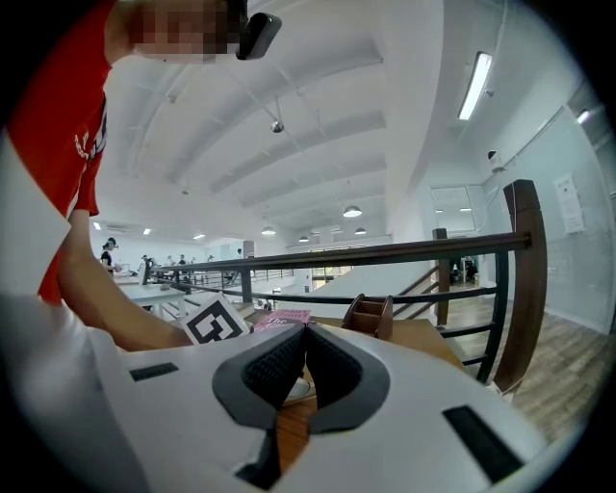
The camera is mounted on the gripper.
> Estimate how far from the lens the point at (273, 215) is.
Looks like 638.7 centimetres.
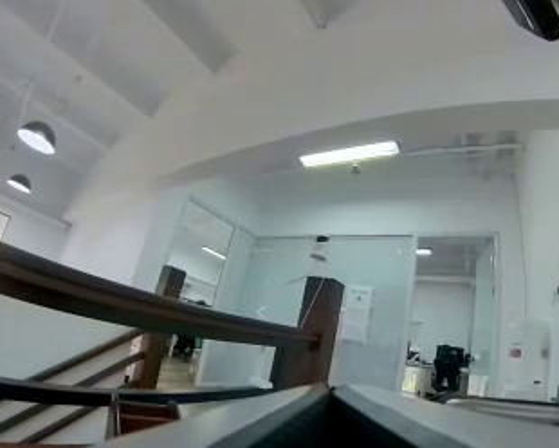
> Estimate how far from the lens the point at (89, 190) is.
Looks like 511.6 centimetres.
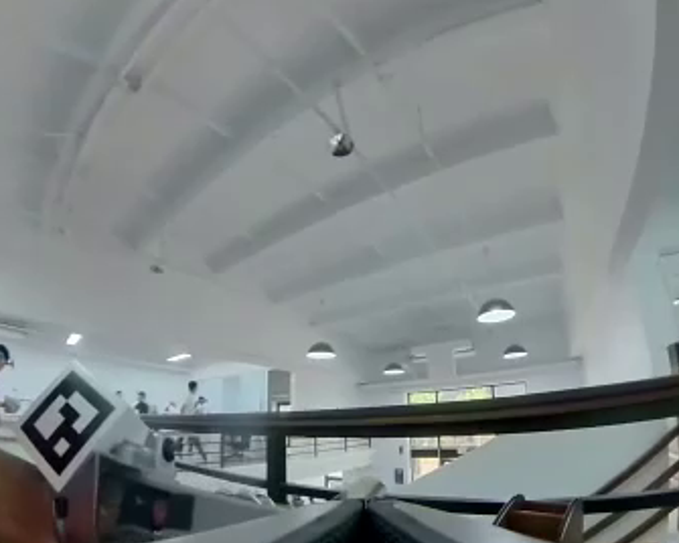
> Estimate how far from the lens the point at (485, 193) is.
Looks like 389.2 centimetres.
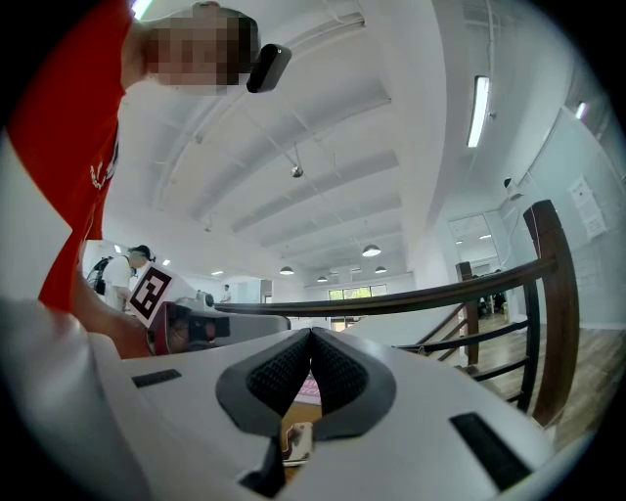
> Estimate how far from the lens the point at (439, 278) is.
Looks like 277.5 centimetres.
